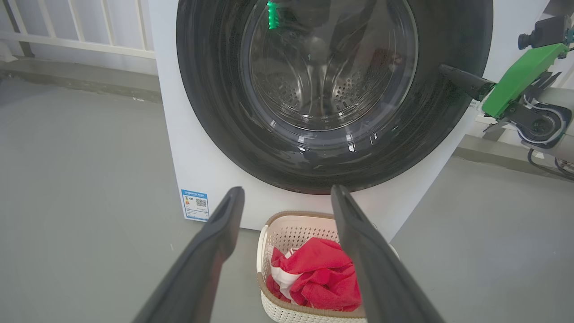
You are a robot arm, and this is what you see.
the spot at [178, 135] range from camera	19.2 in
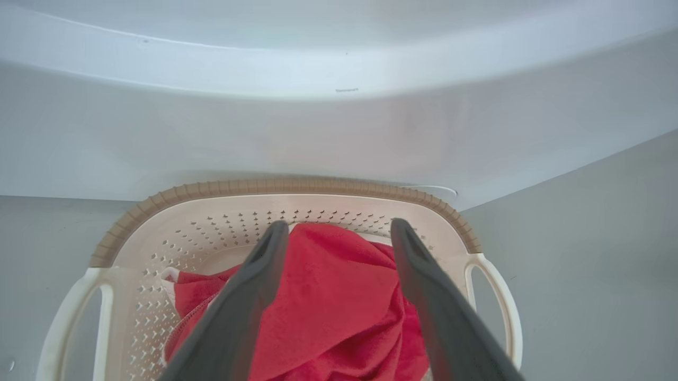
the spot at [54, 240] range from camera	6.7 in
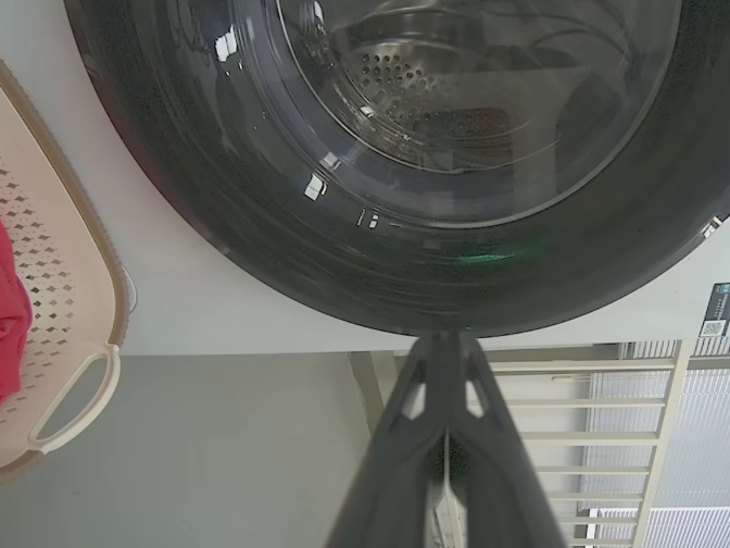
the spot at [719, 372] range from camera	65.1 in
